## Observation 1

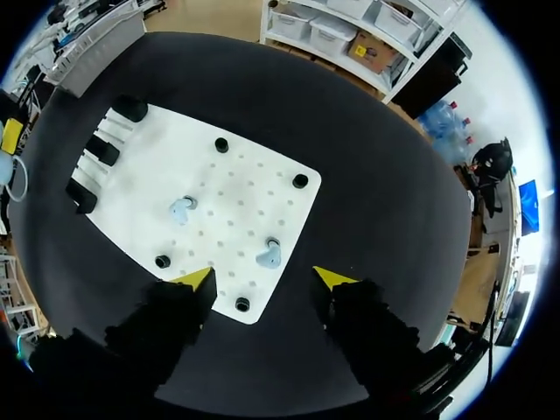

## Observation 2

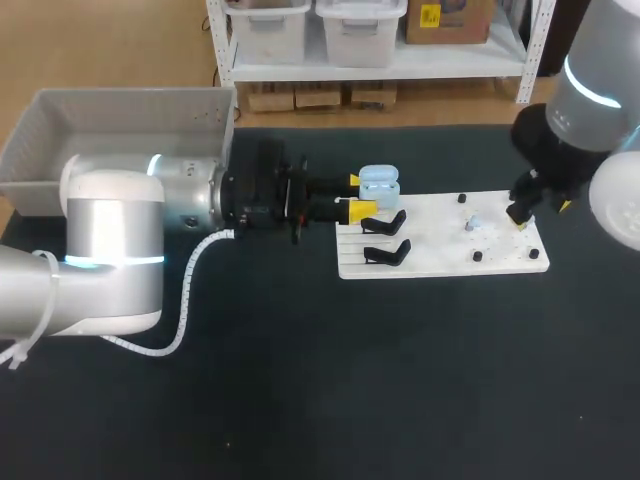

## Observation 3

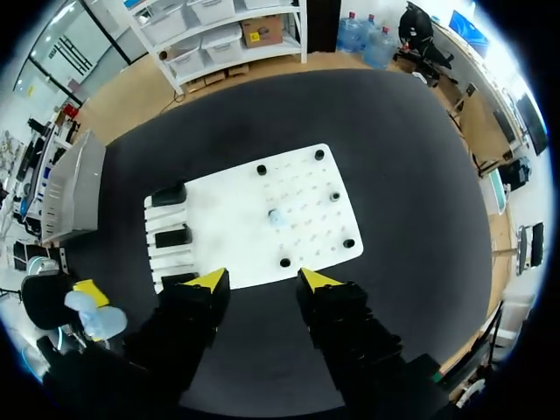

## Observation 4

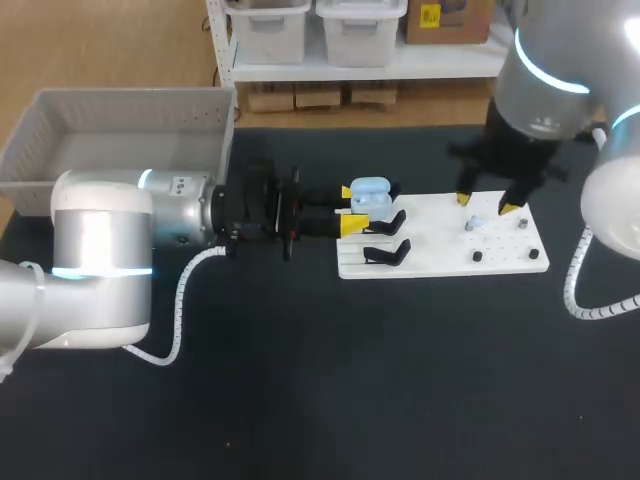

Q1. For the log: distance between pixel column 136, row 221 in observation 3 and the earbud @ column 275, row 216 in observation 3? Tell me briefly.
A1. About 24.1 cm.

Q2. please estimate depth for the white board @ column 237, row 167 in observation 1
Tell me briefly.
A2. 16.8 cm, roughly.

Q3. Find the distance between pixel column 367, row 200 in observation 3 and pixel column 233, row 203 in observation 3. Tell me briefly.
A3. The distance is about 17.8 cm.

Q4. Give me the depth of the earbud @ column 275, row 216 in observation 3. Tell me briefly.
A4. Estimated at 21.7 cm.

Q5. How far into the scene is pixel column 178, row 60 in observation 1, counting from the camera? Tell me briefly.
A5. It's about 19.6 cm away.

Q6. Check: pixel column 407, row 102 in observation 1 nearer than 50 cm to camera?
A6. Nope.

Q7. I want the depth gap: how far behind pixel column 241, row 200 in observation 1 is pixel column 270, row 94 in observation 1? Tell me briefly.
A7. Pixel column 270, row 94 in observation 1 is 3.1 cm farther back.

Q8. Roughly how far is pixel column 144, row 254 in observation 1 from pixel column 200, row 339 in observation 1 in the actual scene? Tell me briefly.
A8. Straight line: 10.2 cm.

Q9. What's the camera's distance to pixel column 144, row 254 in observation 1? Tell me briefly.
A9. About 14.4 cm from the camera.

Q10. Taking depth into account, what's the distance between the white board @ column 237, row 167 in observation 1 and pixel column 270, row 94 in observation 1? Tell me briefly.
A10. I'd say 10.5 cm.

